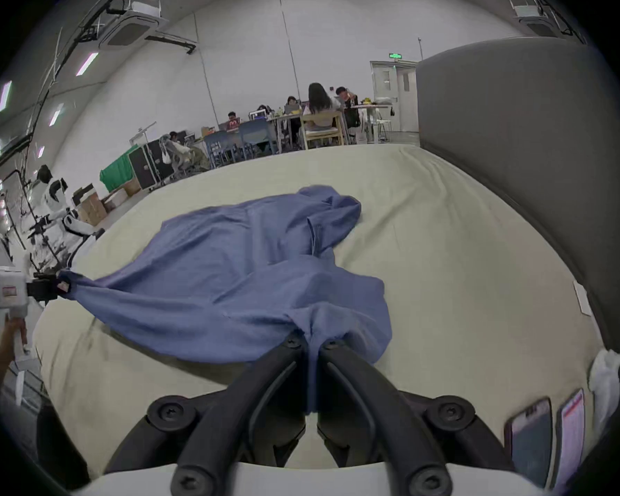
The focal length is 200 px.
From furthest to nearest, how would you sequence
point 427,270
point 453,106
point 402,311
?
point 453,106 → point 427,270 → point 402,311

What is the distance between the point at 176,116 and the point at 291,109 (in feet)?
14.534

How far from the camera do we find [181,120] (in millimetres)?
4708

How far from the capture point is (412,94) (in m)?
4.158

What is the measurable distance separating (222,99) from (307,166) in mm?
6037

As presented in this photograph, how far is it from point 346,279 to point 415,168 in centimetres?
63.3

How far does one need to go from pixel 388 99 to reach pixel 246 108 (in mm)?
4262

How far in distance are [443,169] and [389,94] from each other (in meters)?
5.800

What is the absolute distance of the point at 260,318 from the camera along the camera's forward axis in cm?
16.0

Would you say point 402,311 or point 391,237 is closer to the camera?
point 402,311

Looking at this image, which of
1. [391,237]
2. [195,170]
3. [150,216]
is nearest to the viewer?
[391,237]

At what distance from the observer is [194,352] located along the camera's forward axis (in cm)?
15.0

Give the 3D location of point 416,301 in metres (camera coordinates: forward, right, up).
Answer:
(0.235, 0.144, -0.072)

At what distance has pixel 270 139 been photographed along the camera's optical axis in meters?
2.791

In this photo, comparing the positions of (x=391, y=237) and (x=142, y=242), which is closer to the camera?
(x=391, y=237)

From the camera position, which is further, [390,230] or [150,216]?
[150,216]

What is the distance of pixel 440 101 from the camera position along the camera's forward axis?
23.32 inches

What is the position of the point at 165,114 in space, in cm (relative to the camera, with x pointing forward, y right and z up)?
(448.2, -487.8, 454.3)

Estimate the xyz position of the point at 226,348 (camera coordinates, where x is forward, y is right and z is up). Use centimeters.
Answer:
(15.0, -7.4, -8.9)

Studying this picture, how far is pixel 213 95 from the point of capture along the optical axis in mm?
4308

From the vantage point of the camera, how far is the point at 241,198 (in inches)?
24.40

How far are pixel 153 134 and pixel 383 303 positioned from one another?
8483mm

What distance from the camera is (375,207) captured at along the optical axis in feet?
1.444
